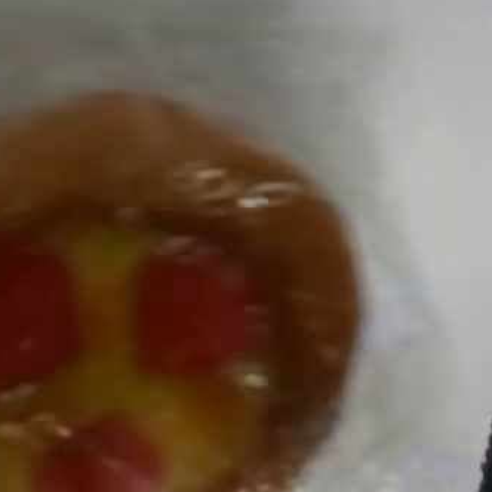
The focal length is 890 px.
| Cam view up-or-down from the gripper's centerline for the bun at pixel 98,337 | Up |
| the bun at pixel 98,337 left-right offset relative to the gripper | 8 millimeters left |
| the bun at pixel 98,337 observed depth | 118 millimeters |
